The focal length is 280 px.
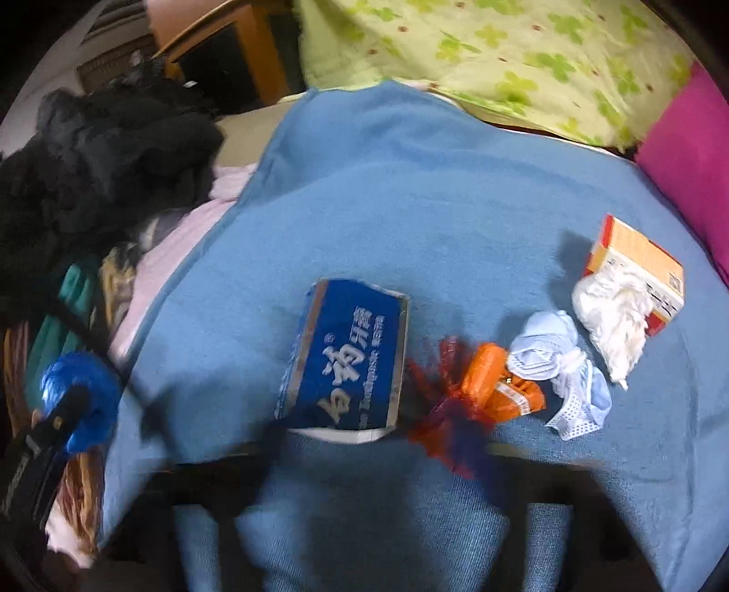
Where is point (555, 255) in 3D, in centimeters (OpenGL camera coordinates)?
(15.5, 5.6, -19.1)

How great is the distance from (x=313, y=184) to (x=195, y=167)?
0.898 feet

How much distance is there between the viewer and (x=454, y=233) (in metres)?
0.22

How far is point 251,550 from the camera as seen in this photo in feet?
0.38

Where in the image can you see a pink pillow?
[687, 150]

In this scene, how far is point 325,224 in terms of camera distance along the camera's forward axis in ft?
0.87

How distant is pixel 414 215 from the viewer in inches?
9.69

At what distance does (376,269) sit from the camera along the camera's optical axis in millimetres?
215

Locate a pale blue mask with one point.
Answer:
[551,359]

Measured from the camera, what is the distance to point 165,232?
379mm

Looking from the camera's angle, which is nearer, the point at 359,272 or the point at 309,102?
the point at 359,272

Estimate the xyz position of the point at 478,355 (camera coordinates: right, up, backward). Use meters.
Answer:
(0.058, -0.017, -0.139)

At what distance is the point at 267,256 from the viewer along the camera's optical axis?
0.837ft

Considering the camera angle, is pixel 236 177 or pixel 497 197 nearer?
pixel 497 197

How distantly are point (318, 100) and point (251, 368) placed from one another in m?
0.44

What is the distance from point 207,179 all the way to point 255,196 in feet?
0.58

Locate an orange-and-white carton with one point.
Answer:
(638,259)

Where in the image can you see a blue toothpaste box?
(346, 364)

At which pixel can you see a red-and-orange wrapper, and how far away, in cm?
(496,387), 13.5 cm

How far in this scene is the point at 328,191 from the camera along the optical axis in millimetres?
306

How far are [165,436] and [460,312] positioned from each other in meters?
0.24

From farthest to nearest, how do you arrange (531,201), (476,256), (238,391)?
(531,201), (476,256), (238,391)

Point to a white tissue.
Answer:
(611,313)
